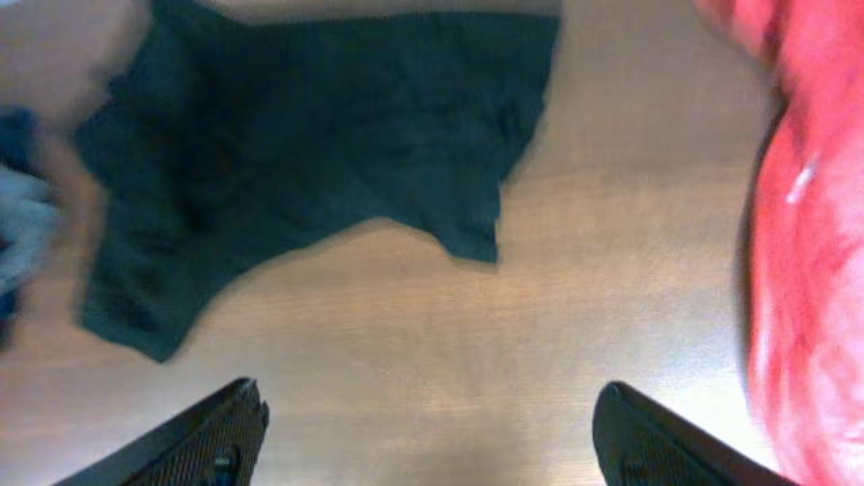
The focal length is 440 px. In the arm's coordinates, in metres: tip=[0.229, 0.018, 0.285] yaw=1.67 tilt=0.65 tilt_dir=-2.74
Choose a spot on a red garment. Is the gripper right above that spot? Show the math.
Red garment: at (802, 34)
Where the gripper would land: (506, 347)
Error right in the picture ≈ 0.229 m
Error up in the picture ≈ 0.235 m
Picture right, in the arm's axes = (cos(yaw), sin(yaw)) = (cos(1.67), sin(1.67)) = (-0.099, 0.995)
Picture up, in the arm's axes = (-sin(yaw), cos(yaw)) = (-0.995, -0.099)
Move = error right × picture right + error up × picture up = 0.229 × (-0.099, 0.995) + 0.235 × (-0.995, -0.099) = (-0.256, 0.205) m
New position = tip + move = (0.229, 0.018) + (-0.256, 0.205) = (-0.027, 0.223) m
Distance to move = √((-0.256)² + 0.205²) = 0.328 m
Lined up (within 0.02 m)? 0.328 ≥ 0.02, so no
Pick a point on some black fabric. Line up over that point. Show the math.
Black fabric: at (280, 132)
Where the gripper would land: (506, 347)
Error right in the picture ≈ -0.224 m
Error up in the picture ≈ 0.212 m
Picture right, in the arm's axes = (cos(yaw), sin(yaw)) = (cos(1.67), sin(1.67)) = (-0.099, 0.995)
Picture up, in the arm's axes = (-sin(yaw), cos(yaw)) = (-0.995, -0.099)
Move = error right × picture right + error up × picture up = -0.224 × (-0.099, 0.995) + 0.212 × (-0.995, -0.099) = (-0.189, -0.244) m
New position = tip + move = (0.229, 0.018) + (-0.189, -0.244) = (0.040, -0.226) m
Distance to move = √((-0.189)² + (-0.244)²) = 0.309 m
Lined up already (within 0.02 m)? 0.309 ≥ 0.02, so no
